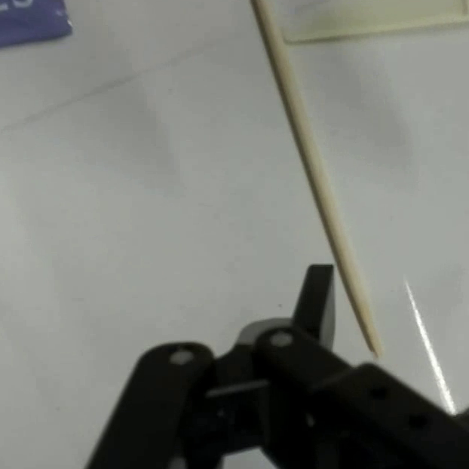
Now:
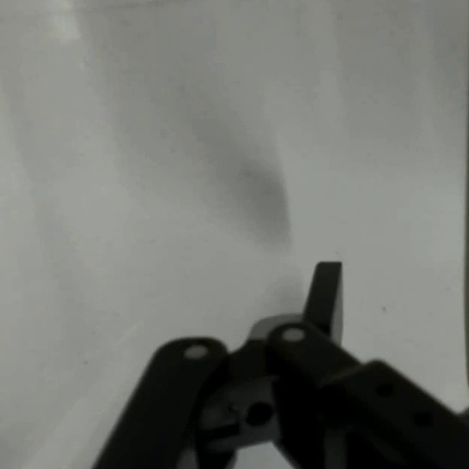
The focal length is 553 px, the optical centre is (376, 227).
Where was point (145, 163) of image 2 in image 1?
[57, 239]
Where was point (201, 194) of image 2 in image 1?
[107, 252]
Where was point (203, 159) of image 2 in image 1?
[99, 225]
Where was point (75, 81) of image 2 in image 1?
out of view
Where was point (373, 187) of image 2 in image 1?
[238, 212]
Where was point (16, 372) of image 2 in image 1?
[7, 429]
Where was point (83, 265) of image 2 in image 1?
[33, 331]
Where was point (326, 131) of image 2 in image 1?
[186, 179]
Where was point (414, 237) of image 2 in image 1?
[283, 242]
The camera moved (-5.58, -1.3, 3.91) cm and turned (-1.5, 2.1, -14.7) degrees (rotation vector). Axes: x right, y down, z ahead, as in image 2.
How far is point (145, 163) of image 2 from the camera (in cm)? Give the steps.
Same point in image 1: (57, 239)
Lens distortion: small
With the camera's turn undone = (57, 239) rotated by (1.5, -2.1, 14.7) degrees = (39, 139)
Disparity in x = 39 - 145 = -106 px
Pixels from centre = 39 - 376 = -337 px
Depth = (focal length * move right - pixels from centre * move ahead) / disparity = (553 * (-5.58) - (-337) * 3.91) / (-106) = (-3085.74 - (-1317.67)) / (-106) = -1768.07 / (-106) = 16.7 cm
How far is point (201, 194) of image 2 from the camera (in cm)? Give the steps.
Same point in image 1: (107, 252)
Lens distortion: small
With the camera's turn undone = (107, 252) rotated by (1.5, -2.1, 14.7) degrees = (86, 165)
Disparity in x = 86 - 201 = -115 px
Pixels from centre = 86 - 376 = -290 px
Depth = (focal length * move right - pixels from centre * move ahead) / disparity = (553 * (-5.58) - (-290) * 3.91) / (-115) = (-3085.74 - (-1133.9)) / (-115) = -1951.84 / (-115) = 17.0 cm
